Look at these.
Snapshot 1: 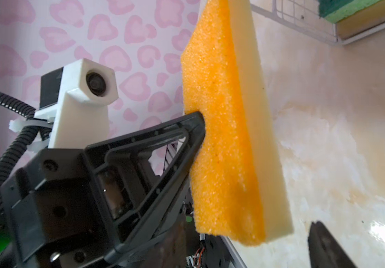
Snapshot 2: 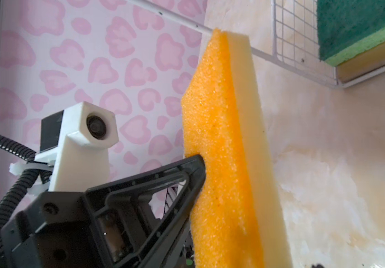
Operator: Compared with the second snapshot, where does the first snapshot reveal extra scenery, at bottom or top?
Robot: bottom
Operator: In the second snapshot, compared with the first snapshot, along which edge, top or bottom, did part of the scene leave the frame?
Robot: bottom
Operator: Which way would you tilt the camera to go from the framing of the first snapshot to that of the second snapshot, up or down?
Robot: up
